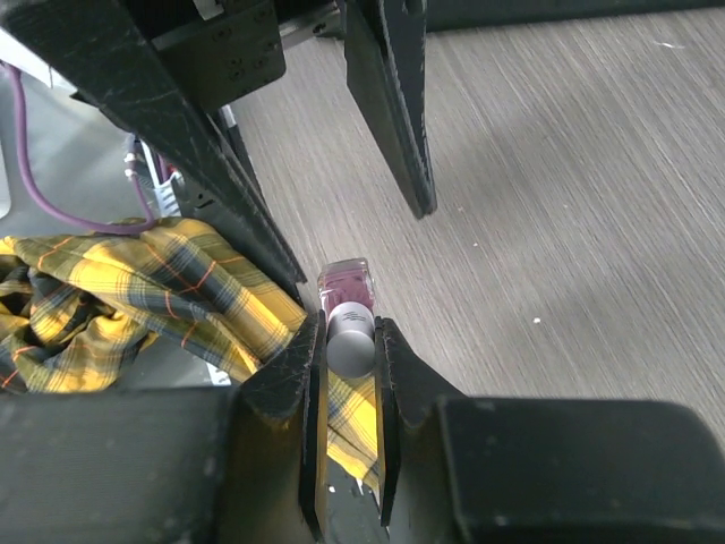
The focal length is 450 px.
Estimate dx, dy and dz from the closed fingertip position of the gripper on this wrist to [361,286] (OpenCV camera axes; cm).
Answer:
(0.2, -1.3, 1.0)

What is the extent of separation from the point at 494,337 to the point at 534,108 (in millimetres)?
196

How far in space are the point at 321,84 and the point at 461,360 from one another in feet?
0.998

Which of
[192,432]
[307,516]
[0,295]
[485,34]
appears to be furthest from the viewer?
[0,295]

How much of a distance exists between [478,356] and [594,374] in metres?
0.088

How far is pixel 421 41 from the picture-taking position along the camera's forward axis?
136mm

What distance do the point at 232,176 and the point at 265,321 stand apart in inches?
10.35

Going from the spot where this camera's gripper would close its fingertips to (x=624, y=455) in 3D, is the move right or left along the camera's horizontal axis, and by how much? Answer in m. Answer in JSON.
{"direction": "right", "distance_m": 0.021}

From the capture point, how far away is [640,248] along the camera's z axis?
33.6cm

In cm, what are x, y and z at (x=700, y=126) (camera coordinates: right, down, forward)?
(25.3, -10.9, 33.0)

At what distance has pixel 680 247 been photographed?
327 mm

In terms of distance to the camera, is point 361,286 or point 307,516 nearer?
point 307,516

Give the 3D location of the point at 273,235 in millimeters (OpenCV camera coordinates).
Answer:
(-32, -13, 155)

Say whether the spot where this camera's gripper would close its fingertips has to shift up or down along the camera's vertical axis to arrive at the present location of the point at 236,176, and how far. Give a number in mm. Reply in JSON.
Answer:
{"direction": "up", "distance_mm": 48}

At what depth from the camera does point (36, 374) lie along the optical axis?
0.420 m

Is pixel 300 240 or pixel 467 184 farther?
pixel 300 240

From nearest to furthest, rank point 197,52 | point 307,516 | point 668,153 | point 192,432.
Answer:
point 192,432 → point 307,516 → point 197,52 → point 668,153

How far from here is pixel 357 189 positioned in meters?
0.425

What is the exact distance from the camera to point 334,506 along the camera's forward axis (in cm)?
40.1

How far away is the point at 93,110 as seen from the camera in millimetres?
570

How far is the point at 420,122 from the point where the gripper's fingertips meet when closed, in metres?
0.072

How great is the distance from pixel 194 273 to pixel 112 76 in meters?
0.322

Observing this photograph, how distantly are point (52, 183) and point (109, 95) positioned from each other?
0.594m

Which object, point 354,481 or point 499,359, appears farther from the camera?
point 354,481

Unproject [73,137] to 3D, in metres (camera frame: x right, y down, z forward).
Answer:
(-0.384, -0.176, 0.578)

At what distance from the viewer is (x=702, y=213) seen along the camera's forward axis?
32.4 cm

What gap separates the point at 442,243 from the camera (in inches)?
15.37
